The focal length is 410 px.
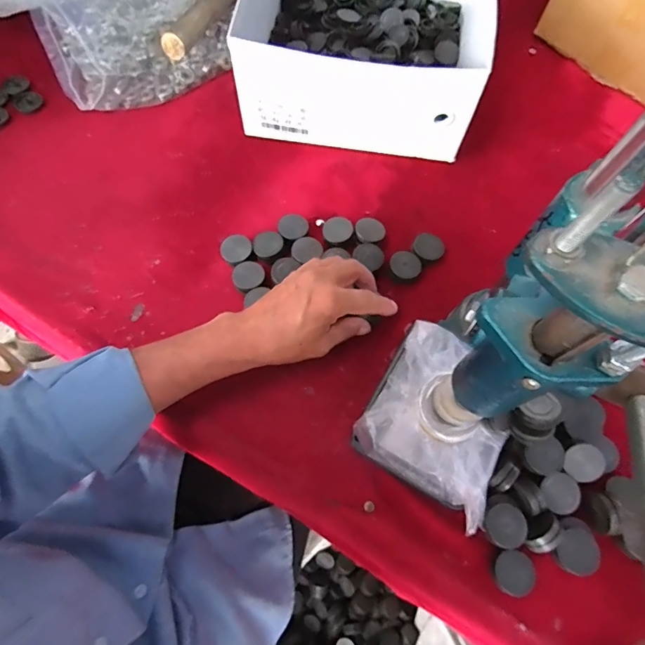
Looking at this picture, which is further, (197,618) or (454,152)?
(454,152)

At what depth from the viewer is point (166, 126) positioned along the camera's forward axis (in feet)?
1.709

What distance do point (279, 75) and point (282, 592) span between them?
57.1 centimetres

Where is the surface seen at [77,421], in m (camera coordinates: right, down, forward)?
(-0.190, 0.077, 0.322)

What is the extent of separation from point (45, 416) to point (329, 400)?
0.232 m

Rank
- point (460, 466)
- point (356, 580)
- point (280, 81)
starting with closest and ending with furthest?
point (460, 466) → point (280, 81) → point (356, 580)

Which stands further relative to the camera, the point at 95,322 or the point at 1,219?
the point at 1,219

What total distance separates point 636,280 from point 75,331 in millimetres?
456

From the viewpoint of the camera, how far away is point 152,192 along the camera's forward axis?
19.30 inches

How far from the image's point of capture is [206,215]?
18.84 inches

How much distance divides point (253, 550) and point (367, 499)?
0.181 meters

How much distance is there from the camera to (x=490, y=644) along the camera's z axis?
12.92 inches

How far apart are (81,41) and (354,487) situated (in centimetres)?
57.5

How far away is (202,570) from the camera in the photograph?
42.4 cm

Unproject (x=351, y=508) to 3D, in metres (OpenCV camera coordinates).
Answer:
(0.026, 0.164, 0.366)

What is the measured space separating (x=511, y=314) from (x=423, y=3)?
593mm

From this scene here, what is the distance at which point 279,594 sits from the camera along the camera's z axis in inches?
18.52

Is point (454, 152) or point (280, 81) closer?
point (280, 81)

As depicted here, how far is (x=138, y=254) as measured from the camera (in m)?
0.460

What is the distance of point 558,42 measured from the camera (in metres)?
0.588

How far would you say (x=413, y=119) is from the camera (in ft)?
1.541

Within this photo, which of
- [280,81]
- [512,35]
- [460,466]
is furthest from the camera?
[512,35]

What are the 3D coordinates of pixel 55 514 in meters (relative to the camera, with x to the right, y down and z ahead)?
(-0.261, 0.187, 0.405)
